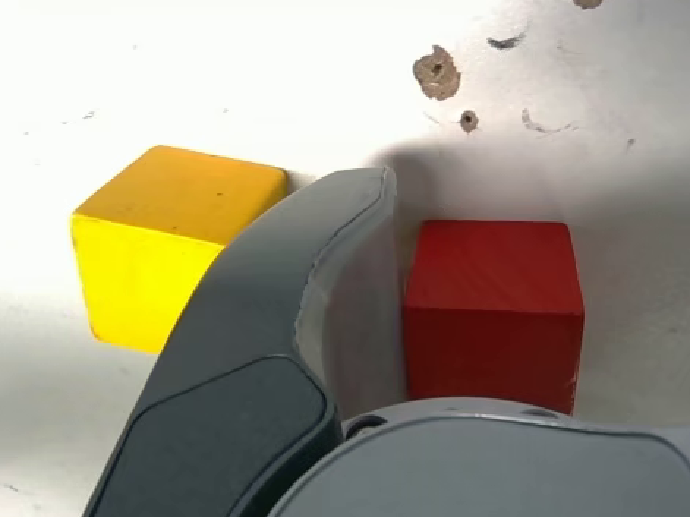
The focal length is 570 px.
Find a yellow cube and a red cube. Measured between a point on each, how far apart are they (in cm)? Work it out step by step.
Yellow cube: pixel (153, 229), depth ≈ 12.9 cm
Red cube: pixel (495, 312), depth ≈ 12.2 cm
Gap across the image ≈ 7.8 cm
Depth gap = 12.9 - 12.2 = 0.7 cm
Total distance = sqrt(gap across the image^2 + depth gap^2) = sqrt(7.8^2 + 0.7^2) = 7.8 cm
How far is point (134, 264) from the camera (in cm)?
13.3
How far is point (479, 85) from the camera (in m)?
0.140
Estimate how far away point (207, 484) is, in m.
0.062
